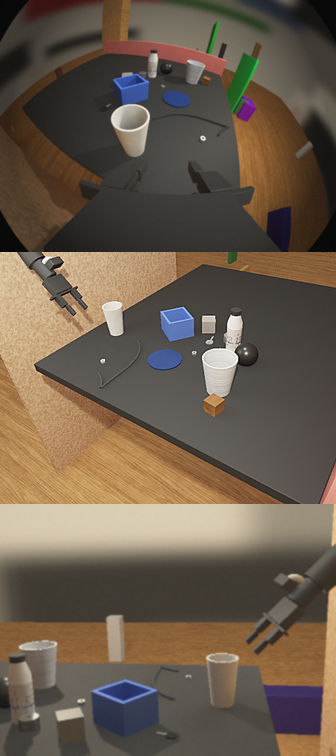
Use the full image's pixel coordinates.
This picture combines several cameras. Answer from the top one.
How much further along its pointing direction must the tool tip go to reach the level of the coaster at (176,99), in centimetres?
About 27.6 cm, forward only.
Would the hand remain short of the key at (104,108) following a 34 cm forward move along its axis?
No.
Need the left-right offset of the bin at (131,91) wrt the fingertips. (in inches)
From here, 4.4 in to the left.
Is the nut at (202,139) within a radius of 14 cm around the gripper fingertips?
No.
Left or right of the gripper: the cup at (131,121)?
For the cup at (131,121), it's left.
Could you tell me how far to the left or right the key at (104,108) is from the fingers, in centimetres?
Approximately 20.0 cm to the left.
